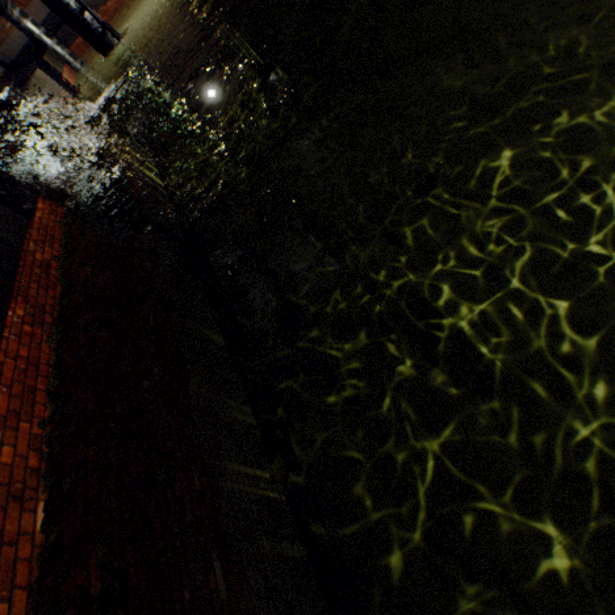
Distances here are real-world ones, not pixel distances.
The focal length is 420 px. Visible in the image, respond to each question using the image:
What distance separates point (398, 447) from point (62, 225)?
562cm

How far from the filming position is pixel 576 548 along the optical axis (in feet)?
14.4

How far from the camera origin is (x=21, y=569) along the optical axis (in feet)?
8.51

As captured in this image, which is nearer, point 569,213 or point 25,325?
point 25,325

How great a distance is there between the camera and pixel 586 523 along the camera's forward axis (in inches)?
177

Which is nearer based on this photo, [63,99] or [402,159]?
[402,159]

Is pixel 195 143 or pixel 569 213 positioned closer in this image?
pixel 569 213

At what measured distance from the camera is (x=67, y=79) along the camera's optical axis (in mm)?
13220

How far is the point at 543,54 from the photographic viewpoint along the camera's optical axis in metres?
7.14

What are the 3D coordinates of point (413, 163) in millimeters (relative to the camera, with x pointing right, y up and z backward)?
(1982, 2784, -7951)

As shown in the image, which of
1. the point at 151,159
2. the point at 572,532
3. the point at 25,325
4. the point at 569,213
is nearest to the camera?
the point at 25,325

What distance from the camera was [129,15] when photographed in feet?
56.7

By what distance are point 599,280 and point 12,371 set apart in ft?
21.2

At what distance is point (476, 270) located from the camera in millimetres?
6441

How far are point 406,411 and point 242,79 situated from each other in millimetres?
12571

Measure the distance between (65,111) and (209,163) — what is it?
14.0 ft

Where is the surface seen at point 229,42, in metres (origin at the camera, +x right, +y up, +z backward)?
(-2.75, 9.27, -13.66)

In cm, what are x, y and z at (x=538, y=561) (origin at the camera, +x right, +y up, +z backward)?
(218, -240, -447)

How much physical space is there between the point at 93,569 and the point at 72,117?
11213 millimetres

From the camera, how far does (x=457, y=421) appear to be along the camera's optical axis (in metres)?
5.44

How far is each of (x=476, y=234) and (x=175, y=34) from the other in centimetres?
1899

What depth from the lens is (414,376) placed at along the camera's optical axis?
600 centimetres

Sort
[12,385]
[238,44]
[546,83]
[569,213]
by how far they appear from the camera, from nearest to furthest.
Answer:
[12,385]
[569,213]
[546,83]
[238,44]
